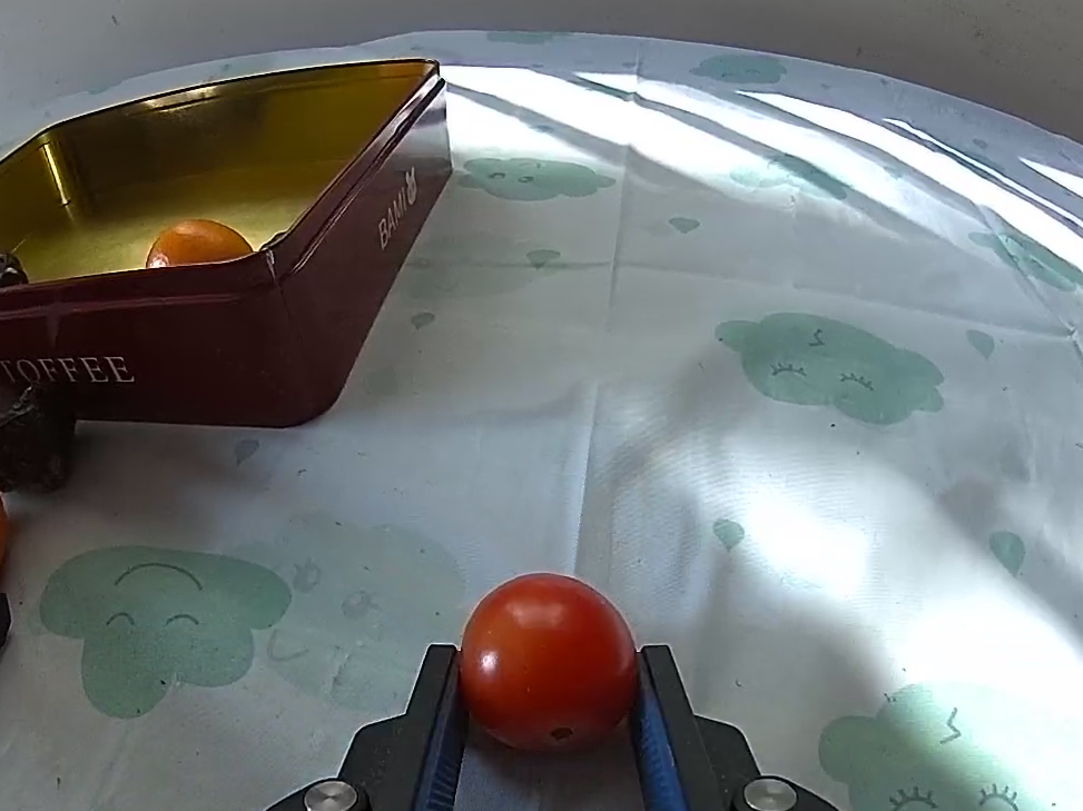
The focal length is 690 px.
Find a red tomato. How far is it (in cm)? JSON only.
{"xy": [548, 660], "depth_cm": 10.3}
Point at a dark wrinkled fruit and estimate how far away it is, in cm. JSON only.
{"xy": [22, 448], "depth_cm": 14.4}
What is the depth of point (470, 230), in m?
0.24
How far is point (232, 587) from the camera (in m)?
0.14
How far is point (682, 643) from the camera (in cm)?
13.4
